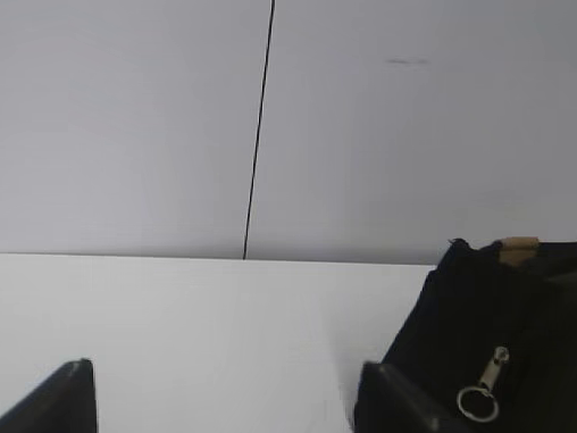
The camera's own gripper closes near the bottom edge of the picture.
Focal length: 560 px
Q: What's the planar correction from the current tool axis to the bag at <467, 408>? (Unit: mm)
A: You'd move 162 mm right and 150 mm down.
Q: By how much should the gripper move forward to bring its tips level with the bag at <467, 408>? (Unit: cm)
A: It's 20.9 cm.
